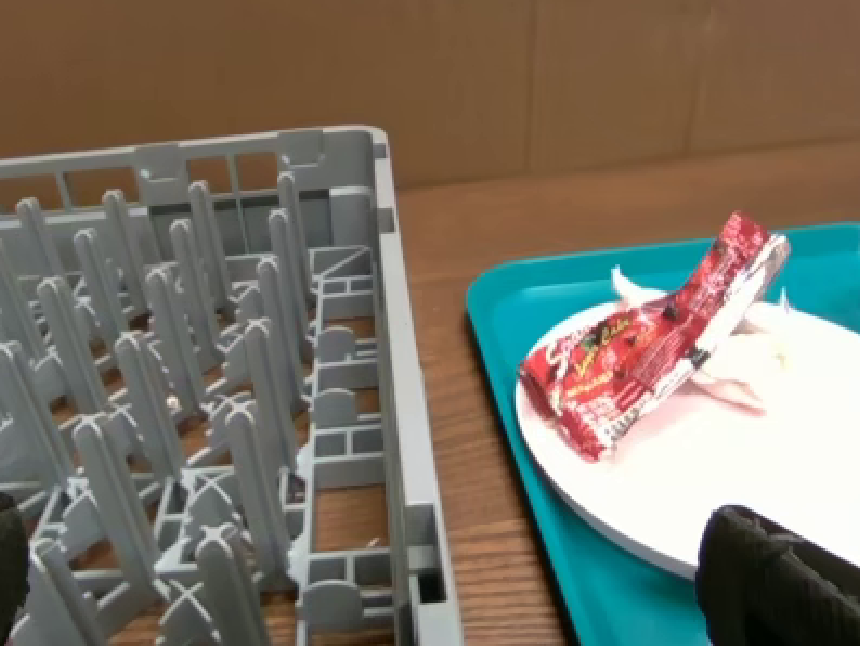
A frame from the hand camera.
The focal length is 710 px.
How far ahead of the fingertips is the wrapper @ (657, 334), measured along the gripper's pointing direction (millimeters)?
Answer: 209 mm from the fingertips.
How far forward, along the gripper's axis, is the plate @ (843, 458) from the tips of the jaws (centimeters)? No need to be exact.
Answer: 17 cm forward.
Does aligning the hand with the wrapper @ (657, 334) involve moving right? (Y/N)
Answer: Y
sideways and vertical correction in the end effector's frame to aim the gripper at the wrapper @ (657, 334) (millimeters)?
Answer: It's 134 mm right and 91 mm down in the gripper's frame.
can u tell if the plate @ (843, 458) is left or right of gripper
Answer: Right.
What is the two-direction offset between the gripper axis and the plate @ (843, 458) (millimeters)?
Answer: Aligning the claw with the plate @ (843, 458) in the gripper's frame takes 207 mm right and 128 mm down.
